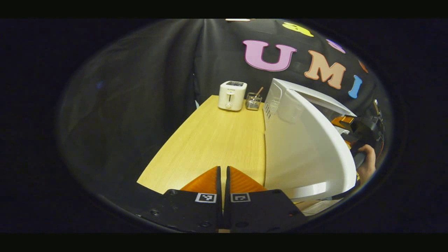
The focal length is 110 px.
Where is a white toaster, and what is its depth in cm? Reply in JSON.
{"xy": [232, 88], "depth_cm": 48.2}
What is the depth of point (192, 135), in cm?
38.7
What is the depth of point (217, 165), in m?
0.304
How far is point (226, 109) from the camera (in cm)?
57.0
